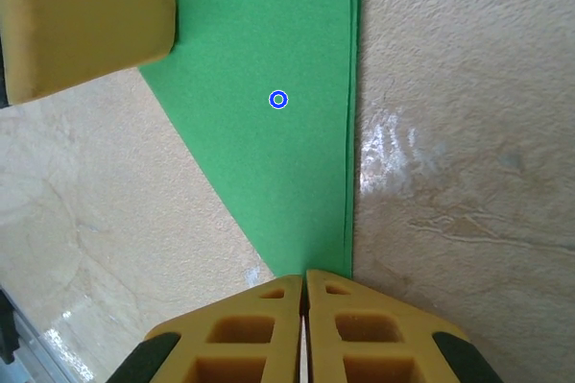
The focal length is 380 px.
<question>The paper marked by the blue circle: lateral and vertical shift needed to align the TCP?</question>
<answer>0.6cm to the left, then 4.6cm up</answer>
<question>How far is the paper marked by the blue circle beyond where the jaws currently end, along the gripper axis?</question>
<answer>1.0cm</answer>
